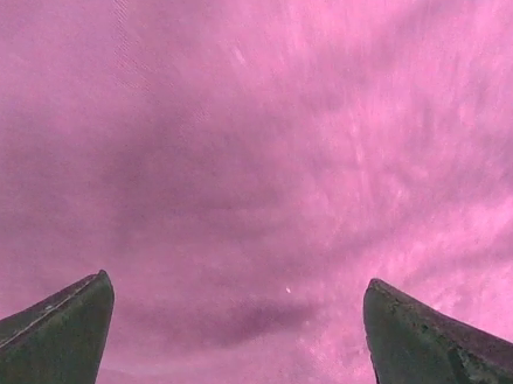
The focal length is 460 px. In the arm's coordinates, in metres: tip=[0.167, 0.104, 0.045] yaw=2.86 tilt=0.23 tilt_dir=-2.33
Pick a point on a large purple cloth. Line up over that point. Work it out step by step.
Large purple cloth: pixel (255, 131)
Going straight down, the gripper lands at: (227, 227)
Gap right in the picture ≈ 0.009 m
Gap up in the picture ≈ 0.039 m
Picture right, in the arm's axes = (cos(yaw), sin(yaw)) = (cos(2.86), sin(2.86)) = (-0.961, 0.278)
Picture up, in the arm's axes = (-sin(yaw), cos(yaw)) = (-0.278, -0.961)
Move = gap right × picture right + gap up × picture up = 0.009 × (-0.961, 0.278) + 0.039 × (-0.278, -0.961) = (-0.019, -0.035) m
New position = tip + move = (0.167, 0.104) + (-0.019, -0.035) = (0.148, 0.069) m
Length of the move = √((-0.019)² + (-0.035)²) = 0.040 m
Lined up already (within 0.02 m)? 0.040 ≥ 0.02, so no
